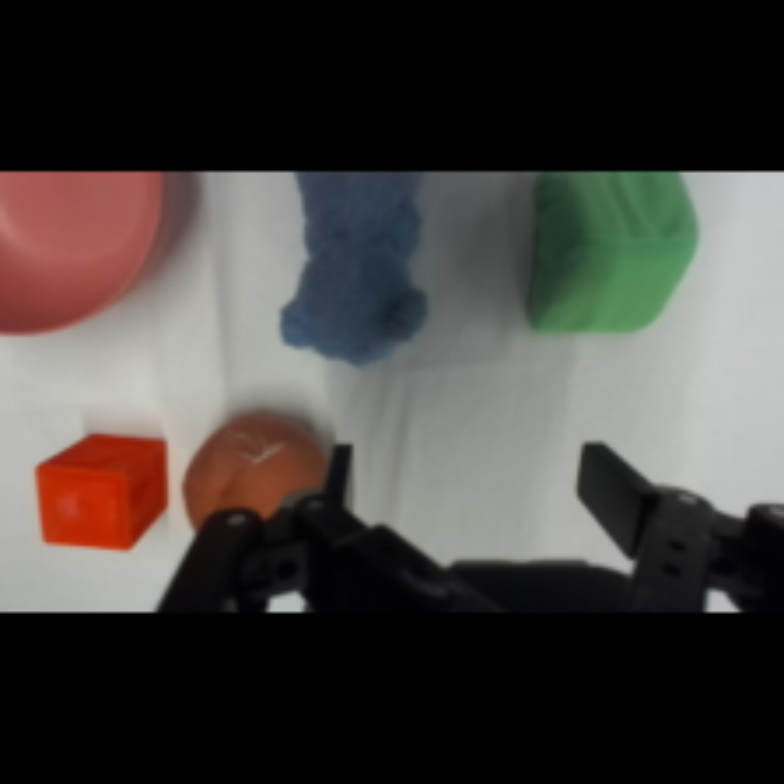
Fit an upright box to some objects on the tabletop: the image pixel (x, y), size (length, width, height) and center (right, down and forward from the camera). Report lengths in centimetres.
1. blue teddy bear: [355, 302], [9.7, 7.0, 7.4], [-1.8, -6.9, 23.3] cm
2. green block: [610, 246], [8.7, 7.0, 5.4], [11.8, -7.6, 24.0] cm
3. red cube: [106, 491], [5.9, 5.9, 4.6], [-18.8, 6.4, 28.4] cm

